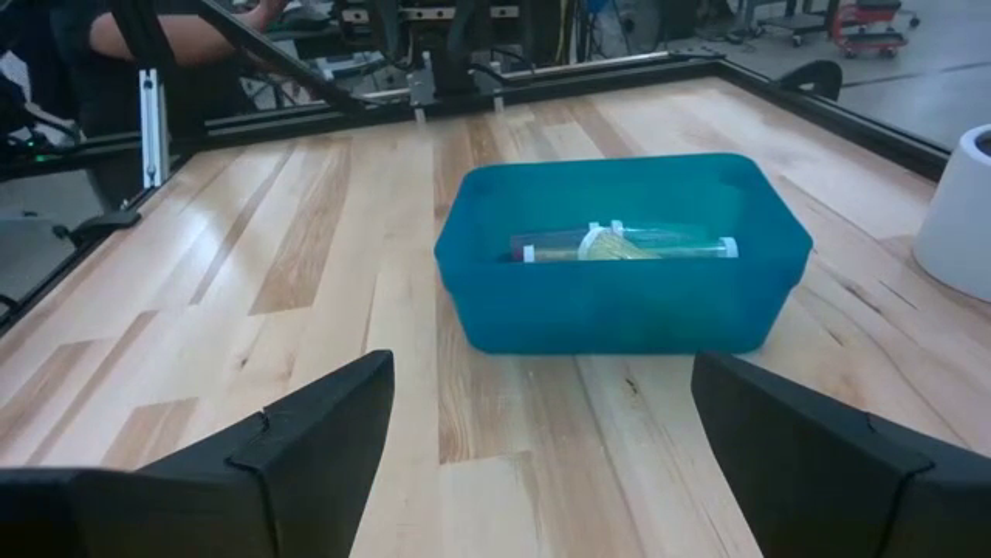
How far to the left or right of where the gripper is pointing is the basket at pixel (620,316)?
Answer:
Close to 53 millimeters to the right.
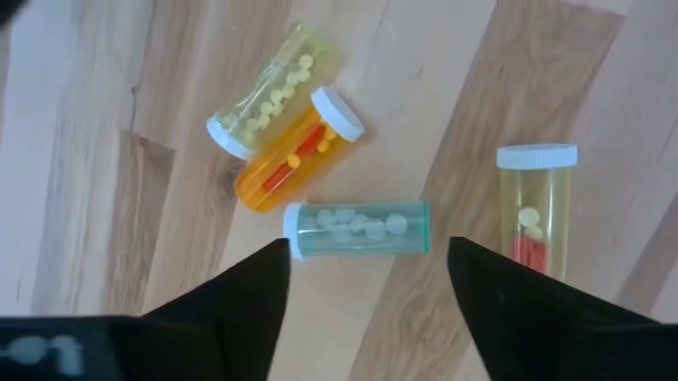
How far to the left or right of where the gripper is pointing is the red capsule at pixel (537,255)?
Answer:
Close to 73 millimeters to the right.
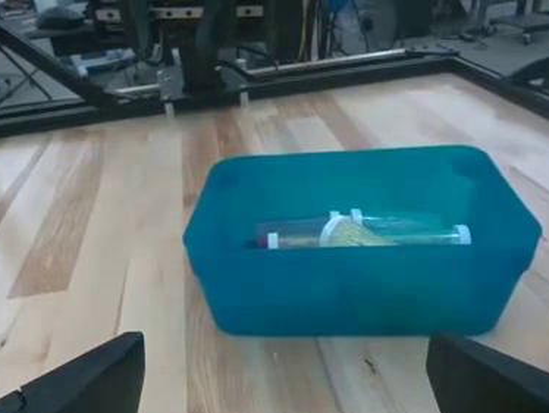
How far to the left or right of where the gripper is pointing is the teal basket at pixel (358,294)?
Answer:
Close to 53 millimeters to the right.
